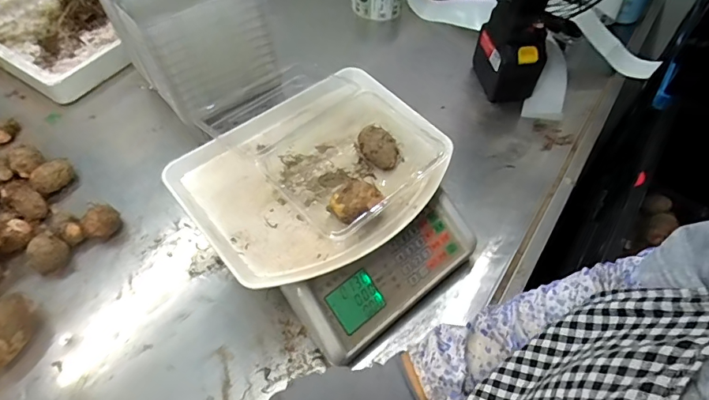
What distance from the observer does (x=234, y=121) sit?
568mm

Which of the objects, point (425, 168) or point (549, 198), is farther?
point (549, 198)

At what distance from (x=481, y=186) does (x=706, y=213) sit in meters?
0.379

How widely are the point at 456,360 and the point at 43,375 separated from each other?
1.515 ft

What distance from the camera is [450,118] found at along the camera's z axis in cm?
73.0

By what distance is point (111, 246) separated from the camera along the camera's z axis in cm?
61.1

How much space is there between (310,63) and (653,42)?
2.536 feet

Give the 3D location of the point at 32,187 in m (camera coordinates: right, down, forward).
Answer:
(-0.451, -0.017, 0.631)

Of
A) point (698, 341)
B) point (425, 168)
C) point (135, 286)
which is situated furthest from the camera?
point (135, 286)

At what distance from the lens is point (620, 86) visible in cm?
75.4

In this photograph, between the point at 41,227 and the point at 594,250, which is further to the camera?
the point at 594,250

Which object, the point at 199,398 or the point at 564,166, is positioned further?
the point at 564,166

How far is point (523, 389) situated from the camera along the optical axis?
294 mm

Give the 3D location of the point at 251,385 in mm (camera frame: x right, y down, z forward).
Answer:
(-115, 207, 504)

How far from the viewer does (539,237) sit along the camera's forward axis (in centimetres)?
58.9

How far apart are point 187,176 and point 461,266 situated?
363mm

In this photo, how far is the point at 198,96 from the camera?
0.633m

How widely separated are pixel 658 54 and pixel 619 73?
1.537ft

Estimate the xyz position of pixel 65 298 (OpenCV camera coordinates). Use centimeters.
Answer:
(-35.9, 12.2, 56.1)

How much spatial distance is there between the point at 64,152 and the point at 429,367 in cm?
65.9

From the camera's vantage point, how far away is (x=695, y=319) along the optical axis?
0.734ft

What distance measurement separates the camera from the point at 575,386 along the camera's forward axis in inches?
9.53

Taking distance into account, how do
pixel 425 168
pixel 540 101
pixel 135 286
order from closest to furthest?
pixel 425 168 < pixel 135 286 < pixel 540 101
